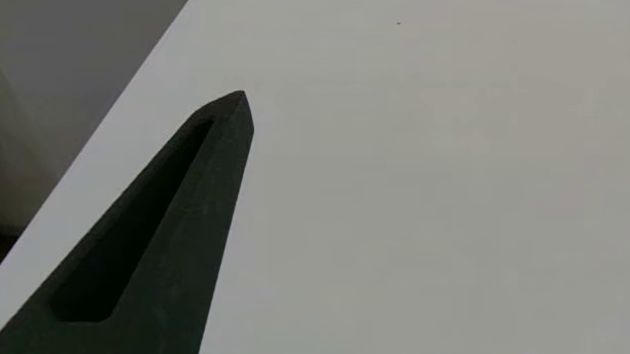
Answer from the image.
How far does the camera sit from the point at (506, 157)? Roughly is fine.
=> 0.38 m
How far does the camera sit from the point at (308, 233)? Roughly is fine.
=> 0.36 m
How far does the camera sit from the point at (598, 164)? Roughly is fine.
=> 0.37 m
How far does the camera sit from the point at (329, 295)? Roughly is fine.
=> 0.33 m
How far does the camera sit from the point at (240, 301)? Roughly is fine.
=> 0.33 m
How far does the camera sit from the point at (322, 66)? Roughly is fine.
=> 0.46 m
